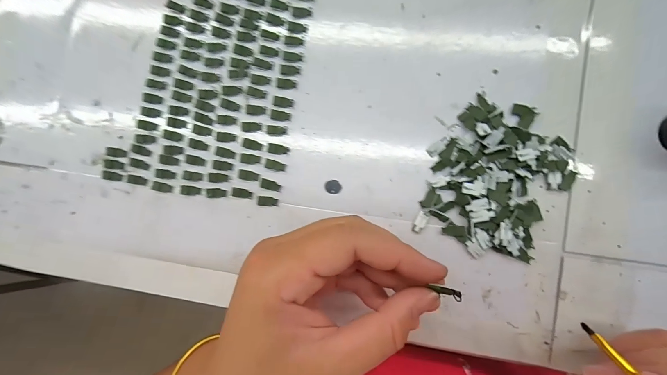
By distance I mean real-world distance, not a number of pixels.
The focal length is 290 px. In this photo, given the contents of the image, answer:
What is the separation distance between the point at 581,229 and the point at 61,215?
1.189 feet

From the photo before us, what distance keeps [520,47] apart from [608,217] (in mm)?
124

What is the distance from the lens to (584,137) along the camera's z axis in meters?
0.188

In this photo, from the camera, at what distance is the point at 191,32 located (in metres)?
0.212

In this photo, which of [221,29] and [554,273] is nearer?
[554,273]

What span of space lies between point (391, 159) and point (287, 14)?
0.420 ft

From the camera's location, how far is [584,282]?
18.3cm

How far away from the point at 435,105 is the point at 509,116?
0.159 ft

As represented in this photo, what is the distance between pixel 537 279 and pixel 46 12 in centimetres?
40.6

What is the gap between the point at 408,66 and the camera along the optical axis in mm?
200

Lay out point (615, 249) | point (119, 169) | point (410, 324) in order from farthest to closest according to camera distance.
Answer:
point (119, 169) > point (615, 249) > point (410, 324)

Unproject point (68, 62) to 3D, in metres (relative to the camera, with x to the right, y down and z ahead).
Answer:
(-0.202, -0.095, 0.220)

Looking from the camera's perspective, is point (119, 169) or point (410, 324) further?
point (119, 169)

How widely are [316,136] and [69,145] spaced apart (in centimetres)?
18.8

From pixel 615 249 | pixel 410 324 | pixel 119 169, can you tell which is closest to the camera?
pixel 410 324

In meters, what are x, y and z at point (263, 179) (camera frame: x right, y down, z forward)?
(-0.049, -0.006, 0.201)

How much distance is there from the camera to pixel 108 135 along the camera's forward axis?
21.6cm

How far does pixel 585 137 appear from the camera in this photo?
188 mm

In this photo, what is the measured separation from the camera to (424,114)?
0.198m

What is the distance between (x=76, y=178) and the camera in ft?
0.701

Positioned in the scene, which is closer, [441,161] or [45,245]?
[441,161]

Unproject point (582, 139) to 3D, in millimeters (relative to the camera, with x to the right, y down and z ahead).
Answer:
(163, -31, 188)

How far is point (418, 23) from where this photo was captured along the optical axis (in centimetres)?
20.0
